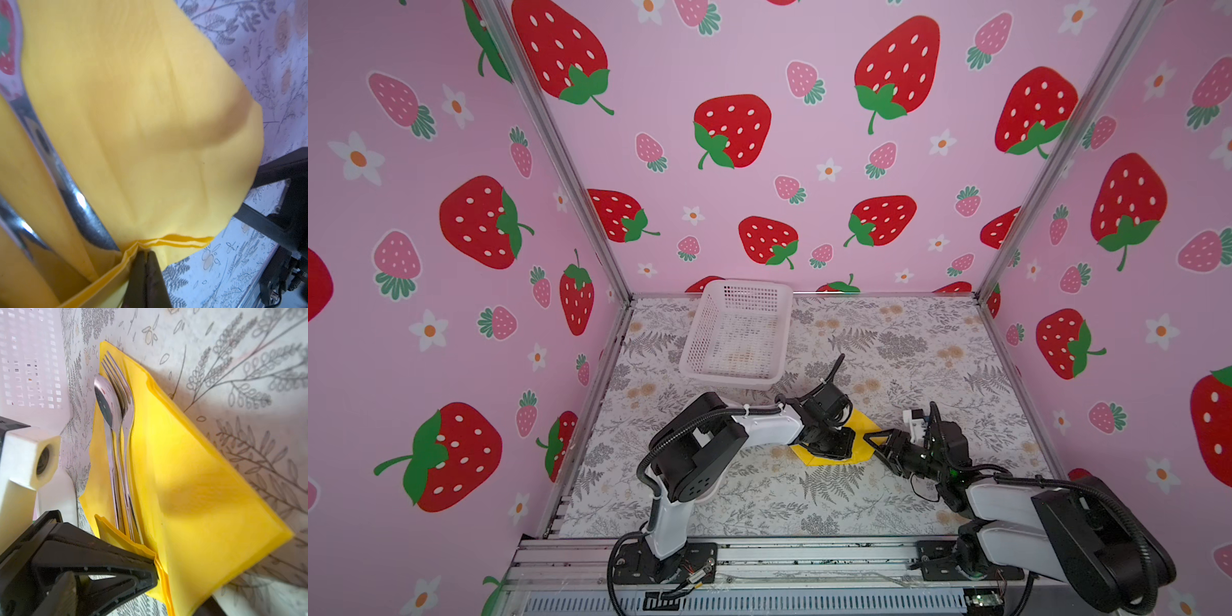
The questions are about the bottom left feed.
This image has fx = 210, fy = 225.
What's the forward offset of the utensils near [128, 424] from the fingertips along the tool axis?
About 10 centimetres along the axis.

